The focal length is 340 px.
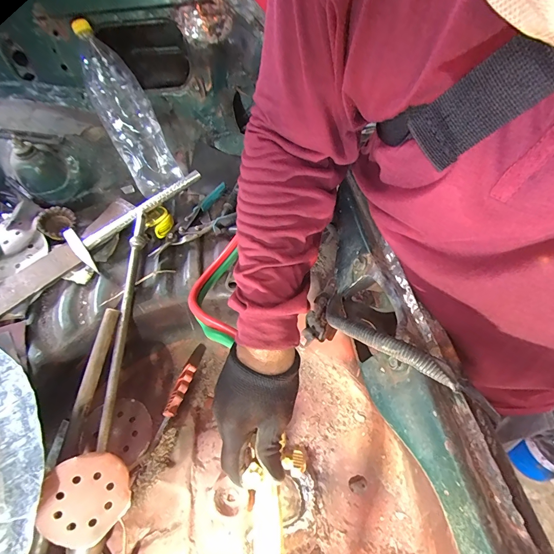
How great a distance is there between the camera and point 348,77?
9.35 inches

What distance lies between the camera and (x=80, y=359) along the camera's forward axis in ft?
1.822

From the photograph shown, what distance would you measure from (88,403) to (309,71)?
0.536 m

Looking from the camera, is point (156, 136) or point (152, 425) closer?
point (152, 425)

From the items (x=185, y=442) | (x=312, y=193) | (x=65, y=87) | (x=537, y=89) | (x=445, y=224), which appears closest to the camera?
(x=537, y=89)

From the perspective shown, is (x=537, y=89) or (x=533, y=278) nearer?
(x=537, y=89)

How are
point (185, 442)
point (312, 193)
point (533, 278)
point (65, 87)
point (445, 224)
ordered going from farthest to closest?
point (65, 87) → point (185, 442) → point (312, 193) → point (445, 224) → point (533, 278)

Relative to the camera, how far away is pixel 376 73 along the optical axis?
0.718ft

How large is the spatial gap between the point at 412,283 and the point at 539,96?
0.173m

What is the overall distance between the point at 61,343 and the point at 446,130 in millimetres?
597

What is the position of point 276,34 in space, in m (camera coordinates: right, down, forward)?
(-0.001, -0.199, 0.275)

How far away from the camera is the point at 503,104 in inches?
6.61

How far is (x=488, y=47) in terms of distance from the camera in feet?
0.551

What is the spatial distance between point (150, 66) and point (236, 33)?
193 millimetres

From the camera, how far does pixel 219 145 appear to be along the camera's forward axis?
80.7 cm

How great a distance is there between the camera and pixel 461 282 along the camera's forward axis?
10.07 inches

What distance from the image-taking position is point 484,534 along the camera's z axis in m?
0.204

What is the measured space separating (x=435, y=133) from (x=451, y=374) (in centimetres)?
16.6

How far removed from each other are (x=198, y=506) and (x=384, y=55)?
1.930ft

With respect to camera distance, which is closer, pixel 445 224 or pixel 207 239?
pixel 445 224

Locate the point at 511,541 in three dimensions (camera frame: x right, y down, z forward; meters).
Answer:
(0.136, 0.154, 0.207)

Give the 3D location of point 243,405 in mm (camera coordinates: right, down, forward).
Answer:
(-33, 124, 331)

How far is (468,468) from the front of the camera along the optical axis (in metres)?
0.225
